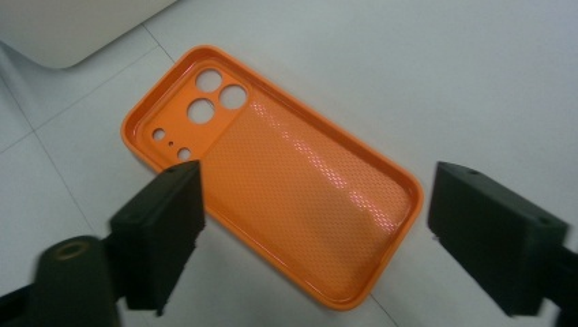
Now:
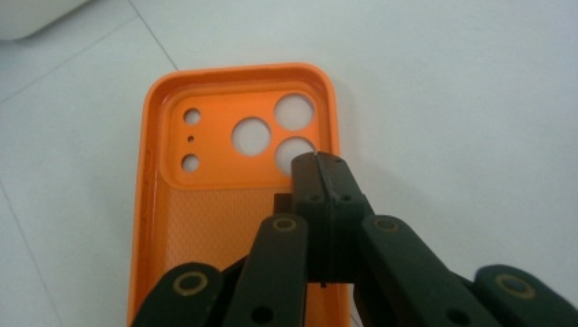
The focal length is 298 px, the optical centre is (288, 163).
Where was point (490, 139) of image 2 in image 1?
[422, 121]
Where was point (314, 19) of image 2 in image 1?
[292, 43]
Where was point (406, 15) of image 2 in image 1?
[359, 37]
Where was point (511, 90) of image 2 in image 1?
[435, 86]
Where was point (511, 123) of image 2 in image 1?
[436, 109]
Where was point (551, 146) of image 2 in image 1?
[463, 123]
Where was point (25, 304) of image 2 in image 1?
hidden
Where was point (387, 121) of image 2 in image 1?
[350, 113]
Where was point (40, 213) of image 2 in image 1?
[93, 196]
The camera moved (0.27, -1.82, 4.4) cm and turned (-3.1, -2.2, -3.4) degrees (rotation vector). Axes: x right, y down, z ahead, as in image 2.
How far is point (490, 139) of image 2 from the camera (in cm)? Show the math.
Same point in image 1: (422, 121)
Lens distortion: small
Without the rotation = (422, 121) rotated by (3.1, 2.2, 3.4) degrees = (440, 112)
Parallax in x = 440 − 490 = -50 px
Pixels from centre = 440 − 288 = 152 px
Depth = (focal length × move right − pixels from centre × move ahead) ÷ parallax = (298 × 0.27 − 152 × 4.4) ÷ (-50) = (80.46 − 668.8) ÷ (-50) = -588.34 ÷ (-50) = 11.8 cm
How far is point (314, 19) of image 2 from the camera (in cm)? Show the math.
Same point in image 1: (292, 43)
Lens distortion: small
Without the rotation = (292, 43) rotated by (3.1, 2.2, 3.4) degrees = (311, 24)
Parallax in y = 24 − 19 = 5 px, too small to triangulate
Depth by eye ≈ 13.6 cm
